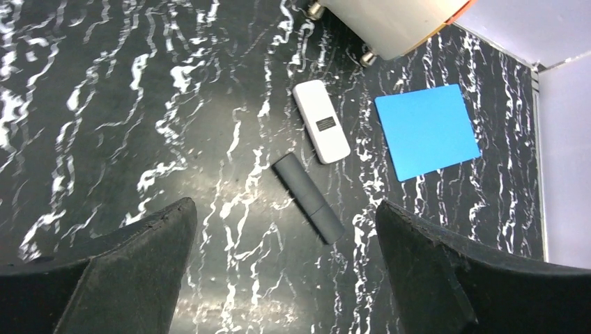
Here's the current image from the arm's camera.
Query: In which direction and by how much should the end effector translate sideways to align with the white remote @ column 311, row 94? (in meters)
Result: right: 0.035m
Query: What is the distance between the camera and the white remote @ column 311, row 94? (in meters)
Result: 0.476m
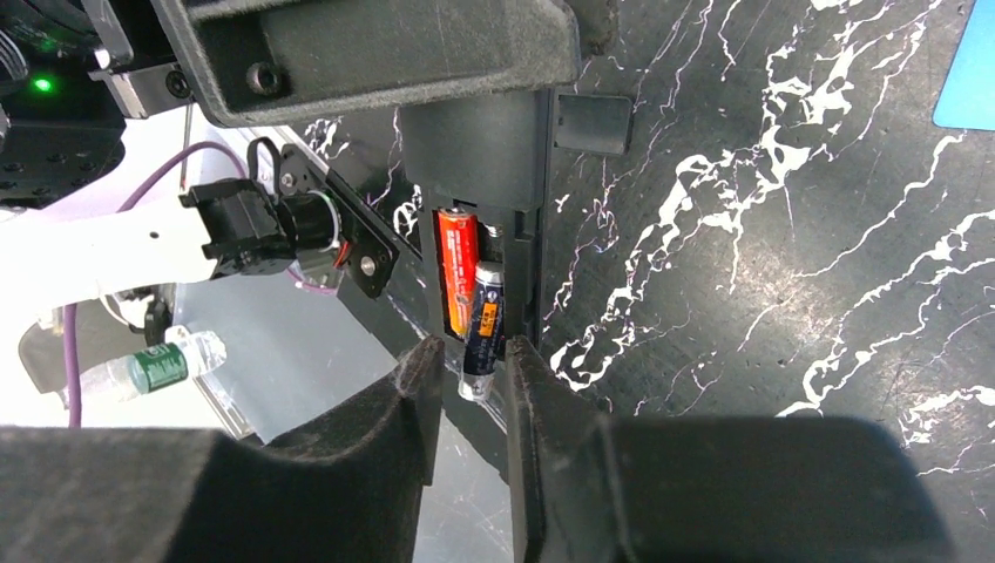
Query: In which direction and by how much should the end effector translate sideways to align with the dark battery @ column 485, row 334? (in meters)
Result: right: 0.004m
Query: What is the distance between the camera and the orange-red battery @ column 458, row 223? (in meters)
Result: 0.133m
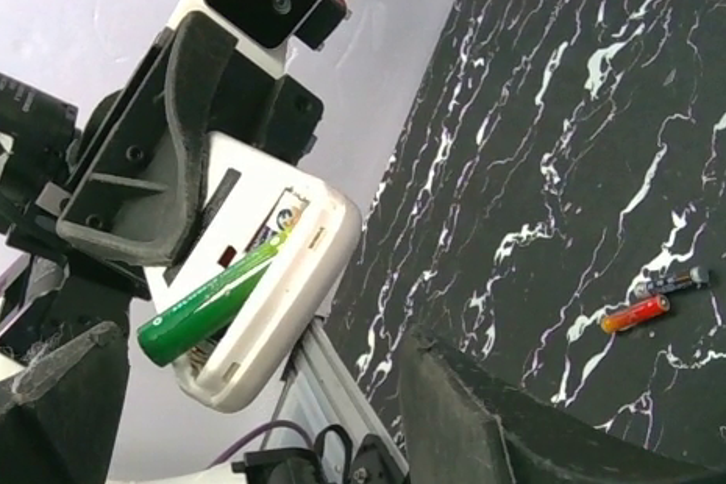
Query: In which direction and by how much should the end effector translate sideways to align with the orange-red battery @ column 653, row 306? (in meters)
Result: right: 0.221m
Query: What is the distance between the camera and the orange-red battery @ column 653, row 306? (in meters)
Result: 0.394m
